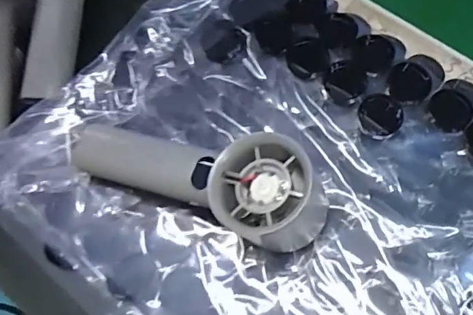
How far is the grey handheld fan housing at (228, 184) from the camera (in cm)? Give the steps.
Edges: (83, 128), (323, 229)
True span ~ 16.0 cm
Apparent span = sqrt((323 - 83)**2 + (229 - 128)**2) = 260 px
Focal length ~ 480 px
Distance = focal length * true span / apparent span = 480 * 16.0 / 260 = 29.5 cm
